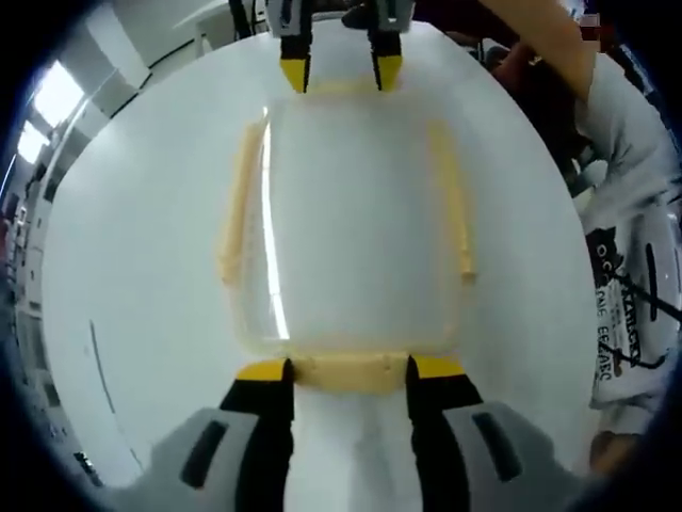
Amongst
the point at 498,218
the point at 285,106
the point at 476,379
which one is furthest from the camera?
the point at 285,106

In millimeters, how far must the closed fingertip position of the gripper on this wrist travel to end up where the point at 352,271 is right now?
41

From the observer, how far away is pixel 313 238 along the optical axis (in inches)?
5.29

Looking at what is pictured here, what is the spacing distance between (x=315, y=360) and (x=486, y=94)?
303 mm

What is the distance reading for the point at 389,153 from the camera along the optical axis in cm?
14.7

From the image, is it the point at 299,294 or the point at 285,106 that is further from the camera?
the point at 285,106

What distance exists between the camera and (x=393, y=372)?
110mm

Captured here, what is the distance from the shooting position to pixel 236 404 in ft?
0.205

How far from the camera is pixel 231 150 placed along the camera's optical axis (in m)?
0.154

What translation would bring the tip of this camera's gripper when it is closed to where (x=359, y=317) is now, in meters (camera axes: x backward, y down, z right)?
(0.001, -0.015, 0.010)

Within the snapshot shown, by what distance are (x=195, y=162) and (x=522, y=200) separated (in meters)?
0.281

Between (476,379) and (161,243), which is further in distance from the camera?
(161,243)

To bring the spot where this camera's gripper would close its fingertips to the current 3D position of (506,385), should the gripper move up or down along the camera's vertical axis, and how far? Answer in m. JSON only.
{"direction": "down", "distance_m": 0.042}

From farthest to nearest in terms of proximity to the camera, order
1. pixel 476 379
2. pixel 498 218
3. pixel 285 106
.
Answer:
1. pixel 285 106
2. pixel 498 218
3. pixel 476 379

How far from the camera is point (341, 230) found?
13.5cm

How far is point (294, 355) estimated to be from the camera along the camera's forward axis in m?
0.119

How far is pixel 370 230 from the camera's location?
0.134 metres

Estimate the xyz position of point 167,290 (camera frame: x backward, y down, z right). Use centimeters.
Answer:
(-13.0, 2.8, -13.6)

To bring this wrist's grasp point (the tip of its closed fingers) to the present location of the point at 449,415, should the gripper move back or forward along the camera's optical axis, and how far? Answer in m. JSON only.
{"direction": "back", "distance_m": 0.068}

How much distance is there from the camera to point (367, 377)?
11.1 cm

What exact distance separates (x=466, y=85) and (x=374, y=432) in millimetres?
327

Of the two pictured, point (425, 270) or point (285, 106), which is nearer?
point (425, 270)

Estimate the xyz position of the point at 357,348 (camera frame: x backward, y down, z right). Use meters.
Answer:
(-0.120, 0.053, 0.006)

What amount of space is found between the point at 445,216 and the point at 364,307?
7.8cm

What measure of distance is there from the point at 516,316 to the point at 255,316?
0.173 m

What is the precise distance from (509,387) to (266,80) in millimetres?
354

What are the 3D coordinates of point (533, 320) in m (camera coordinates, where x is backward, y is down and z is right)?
(-0.117, 0.048, 0.137)
